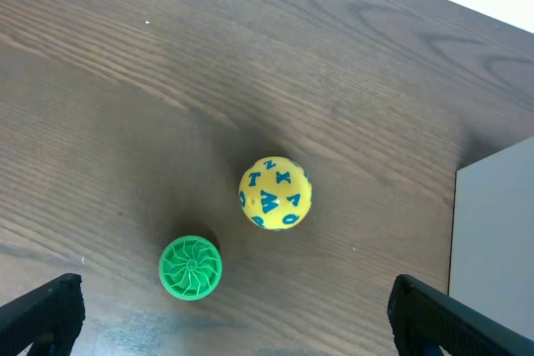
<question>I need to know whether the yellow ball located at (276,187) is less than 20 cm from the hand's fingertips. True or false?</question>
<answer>true</answer>
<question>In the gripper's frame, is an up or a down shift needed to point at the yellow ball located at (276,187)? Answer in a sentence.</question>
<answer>In the gripper's frame, the vertical direction toward the yellow ball located at (276,187) is down.</answer>
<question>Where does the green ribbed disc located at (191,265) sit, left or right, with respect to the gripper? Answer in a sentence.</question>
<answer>Aligning the TCP with the green ribbed disc located at (191,265) requires a shift to the left.</answer>
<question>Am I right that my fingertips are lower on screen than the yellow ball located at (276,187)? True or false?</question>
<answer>True.</answer>
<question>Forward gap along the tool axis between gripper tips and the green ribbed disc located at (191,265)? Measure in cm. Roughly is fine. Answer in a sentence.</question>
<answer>Along the gripper's pointing direction, the green ribbed disc located at (191,265) lies ahead of the fingertips by 13 cm.</answer>
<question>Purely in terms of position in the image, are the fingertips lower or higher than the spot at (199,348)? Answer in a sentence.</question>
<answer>In the image, the fingertips appear higher than the spot at (199,348).</answer>
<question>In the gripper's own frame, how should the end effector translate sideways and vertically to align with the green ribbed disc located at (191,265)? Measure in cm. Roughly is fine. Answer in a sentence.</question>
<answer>To line the gripper up with the green ribbed disc located at (191,265) in its own frame, it should move 3 cm to the left and 11 cm down.</answer>
